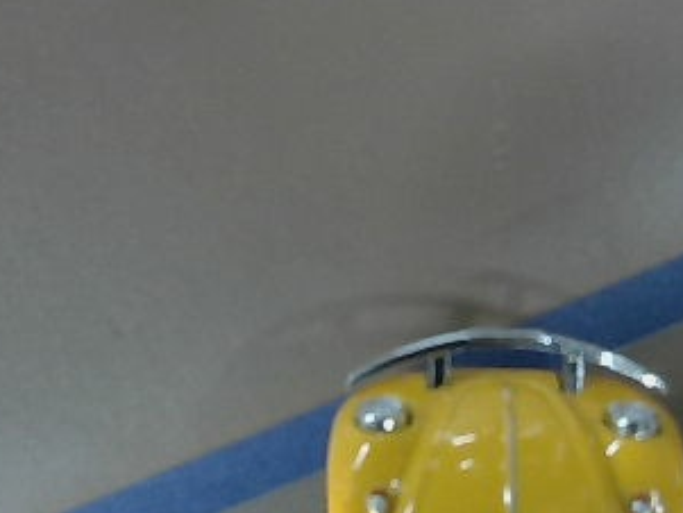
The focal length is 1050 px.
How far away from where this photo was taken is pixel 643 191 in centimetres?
17.1

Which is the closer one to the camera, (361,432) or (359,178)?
(361,432)

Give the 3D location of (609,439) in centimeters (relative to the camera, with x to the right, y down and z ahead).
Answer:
(3.7, 2.5, 14.1)

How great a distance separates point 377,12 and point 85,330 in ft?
0.237

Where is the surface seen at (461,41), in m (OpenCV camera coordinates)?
(0.020, -0.035, 0.170)

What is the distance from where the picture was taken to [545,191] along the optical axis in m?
0.172

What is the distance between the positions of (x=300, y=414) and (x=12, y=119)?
68 mm

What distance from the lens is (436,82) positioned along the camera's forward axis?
0.171 metres

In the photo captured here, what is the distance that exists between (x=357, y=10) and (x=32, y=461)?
95 millimetres

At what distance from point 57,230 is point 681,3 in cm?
10.9

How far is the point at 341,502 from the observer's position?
0.479 feet

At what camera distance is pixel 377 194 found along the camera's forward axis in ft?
0.572

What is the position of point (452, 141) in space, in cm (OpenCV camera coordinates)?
(1.8, -1.9, 17.2)

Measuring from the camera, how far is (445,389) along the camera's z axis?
5.80 inches

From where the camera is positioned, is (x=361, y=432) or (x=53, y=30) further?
(x=53, y=30)

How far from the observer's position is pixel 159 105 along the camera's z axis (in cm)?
17.5

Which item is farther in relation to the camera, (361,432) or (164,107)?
(164,107)

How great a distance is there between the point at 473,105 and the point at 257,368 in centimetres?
5.7

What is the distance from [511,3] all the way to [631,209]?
3.9 centimetres

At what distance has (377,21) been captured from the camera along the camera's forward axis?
171 millimetres

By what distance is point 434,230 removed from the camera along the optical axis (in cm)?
17.4
